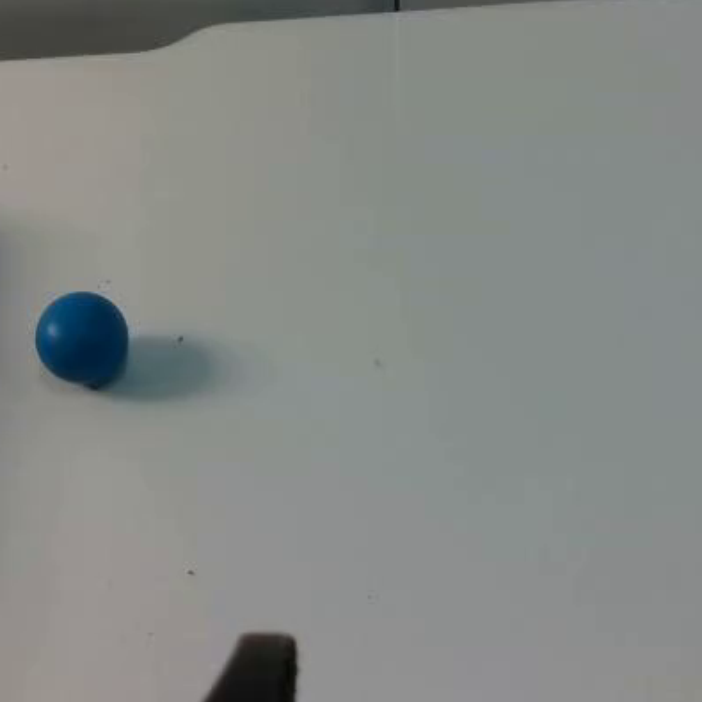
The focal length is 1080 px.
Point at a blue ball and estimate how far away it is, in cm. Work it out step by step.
Position in the image: (80, 333)
Edge pixels: (36, 339), (127, 339)
Apparent size = 127 - 36 = 91 px
Real size ≈ 4.0 cm
Distance = focal length · real size / apparent size = 1080 · 4.0 / 91 = 47.5 cm
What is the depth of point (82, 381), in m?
0.51
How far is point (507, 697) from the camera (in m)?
0.41
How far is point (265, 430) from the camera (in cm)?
50.0
